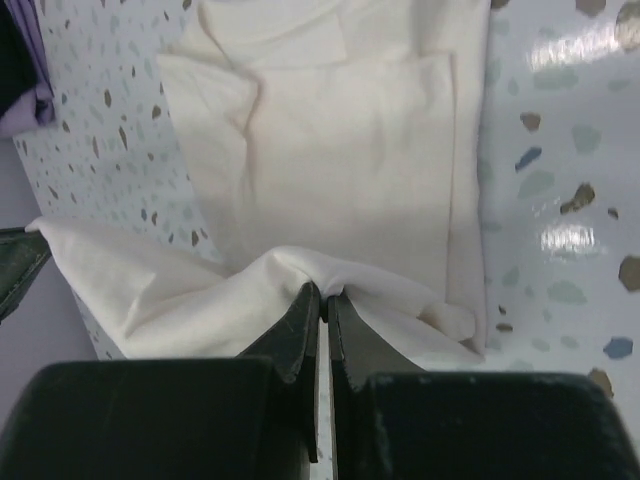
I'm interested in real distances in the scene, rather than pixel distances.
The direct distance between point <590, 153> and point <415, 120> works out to 9 centimetres.
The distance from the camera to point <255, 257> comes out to 36 centimetres.
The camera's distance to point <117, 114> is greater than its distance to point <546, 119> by 23 centimetres.
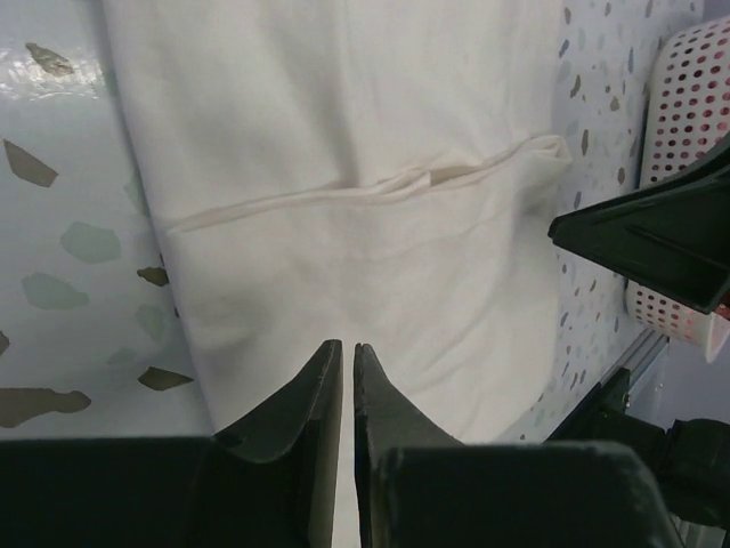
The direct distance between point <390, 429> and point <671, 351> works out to 77 centimetres.
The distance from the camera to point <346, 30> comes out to 17 centimetres.
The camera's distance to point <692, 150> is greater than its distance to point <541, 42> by 12 centimetres.
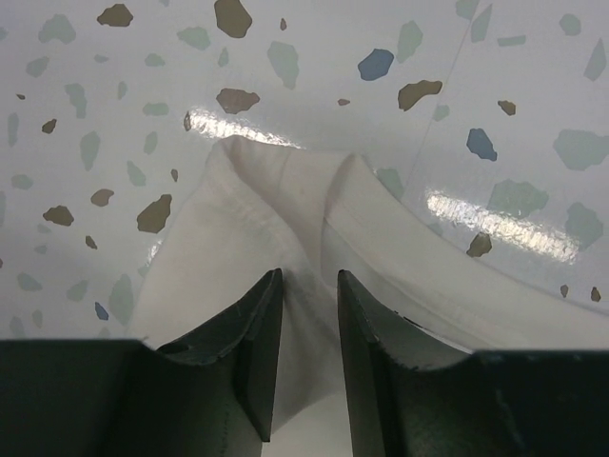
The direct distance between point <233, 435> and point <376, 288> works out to 11 centimetres.
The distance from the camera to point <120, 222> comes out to 19 centimetres.
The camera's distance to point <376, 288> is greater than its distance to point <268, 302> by 6 centimetres.
